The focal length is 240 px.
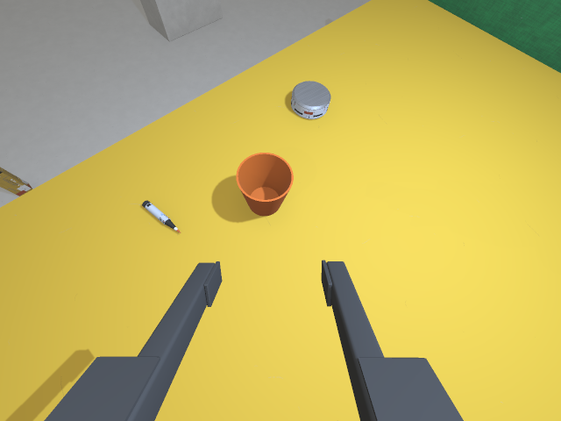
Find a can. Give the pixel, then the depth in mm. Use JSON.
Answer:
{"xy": [310, 99], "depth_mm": 510}

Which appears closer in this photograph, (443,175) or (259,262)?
(259,262)

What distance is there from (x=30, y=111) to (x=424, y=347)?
2.248 meters

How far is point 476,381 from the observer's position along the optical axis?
352 millimetres

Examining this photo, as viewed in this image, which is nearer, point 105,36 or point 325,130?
point 325,130

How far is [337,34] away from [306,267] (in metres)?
0.653

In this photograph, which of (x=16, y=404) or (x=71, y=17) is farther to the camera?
(x=71, y=17)

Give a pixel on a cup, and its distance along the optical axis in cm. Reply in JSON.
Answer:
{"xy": [265, 181], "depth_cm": 44.0}

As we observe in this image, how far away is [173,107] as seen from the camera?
157.8cm

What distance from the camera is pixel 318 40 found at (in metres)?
0.649

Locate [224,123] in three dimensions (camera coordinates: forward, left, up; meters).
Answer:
(0.512, 0.119, 0.187)

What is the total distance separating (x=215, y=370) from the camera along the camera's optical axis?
0.335 meters

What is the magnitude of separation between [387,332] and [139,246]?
0.420 meters

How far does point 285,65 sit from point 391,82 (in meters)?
0.270

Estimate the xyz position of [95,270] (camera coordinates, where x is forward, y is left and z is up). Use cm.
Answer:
(37.6, 29.1, -9.4)

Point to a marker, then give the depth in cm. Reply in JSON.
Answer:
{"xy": [159, 215], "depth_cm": 40.6}

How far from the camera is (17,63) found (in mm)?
1638

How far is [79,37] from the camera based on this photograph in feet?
5.860

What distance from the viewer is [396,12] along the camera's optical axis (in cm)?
73.2

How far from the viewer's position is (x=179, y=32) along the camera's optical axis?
1838mm
